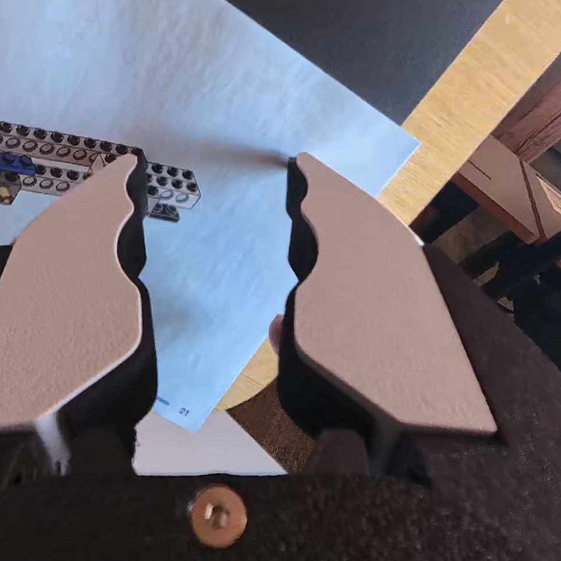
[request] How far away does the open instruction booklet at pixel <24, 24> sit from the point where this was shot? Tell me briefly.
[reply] Maybe 11.0 cm.
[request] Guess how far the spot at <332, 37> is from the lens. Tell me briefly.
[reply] The depth is 11.7 cm.
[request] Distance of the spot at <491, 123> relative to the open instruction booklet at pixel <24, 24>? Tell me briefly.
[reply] Around 13.3 cm.
